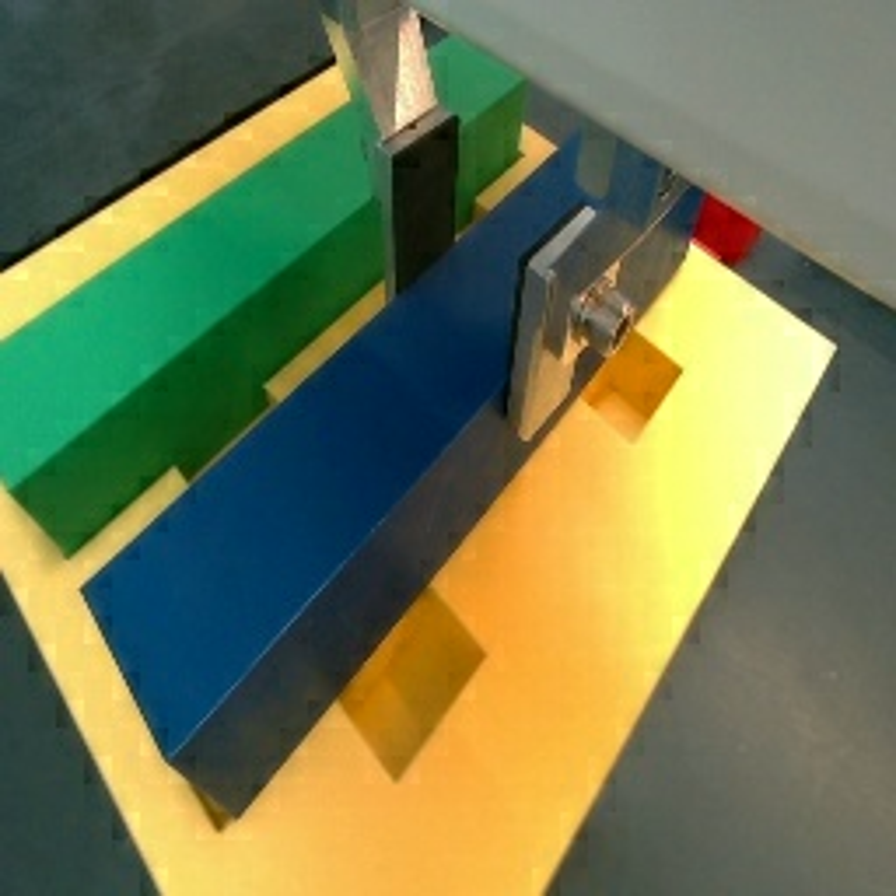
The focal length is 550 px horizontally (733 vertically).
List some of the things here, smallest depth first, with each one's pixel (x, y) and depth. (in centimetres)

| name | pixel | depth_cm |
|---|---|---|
| yellow board with slots | [467, 754] | 12.9 |
| green rectangular block | [152, 365] | 14.5 |
| red block | [729, 236] | 28.2 |

